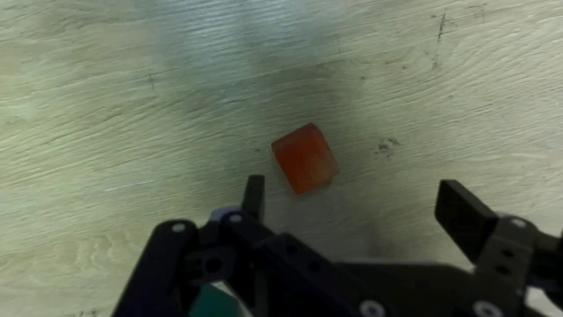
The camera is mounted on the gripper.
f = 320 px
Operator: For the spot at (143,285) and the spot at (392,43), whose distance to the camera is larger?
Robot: Probably the spot at (392,43).
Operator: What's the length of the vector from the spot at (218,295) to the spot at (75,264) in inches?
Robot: ~5.3in
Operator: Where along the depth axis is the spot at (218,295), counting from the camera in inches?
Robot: The depth is 11.5in.
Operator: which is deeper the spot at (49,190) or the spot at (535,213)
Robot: The spot at (535,213) is further away.
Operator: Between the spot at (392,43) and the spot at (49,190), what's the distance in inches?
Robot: Looks like 12.7in.
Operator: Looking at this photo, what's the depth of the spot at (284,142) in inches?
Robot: It's roughly 10.7in from the lens.
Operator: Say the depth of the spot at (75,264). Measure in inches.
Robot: The depth is 11.7in.
